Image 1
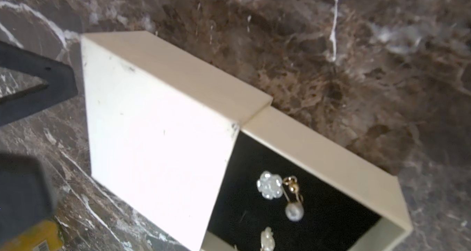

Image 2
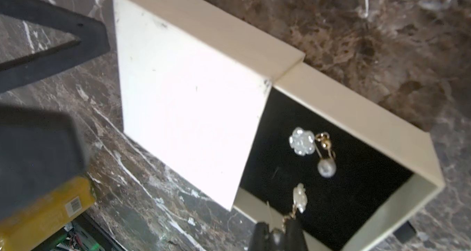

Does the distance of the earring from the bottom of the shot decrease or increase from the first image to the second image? Increase.
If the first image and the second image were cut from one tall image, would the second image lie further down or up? Down.
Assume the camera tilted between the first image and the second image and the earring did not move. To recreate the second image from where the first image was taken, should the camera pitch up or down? Down.
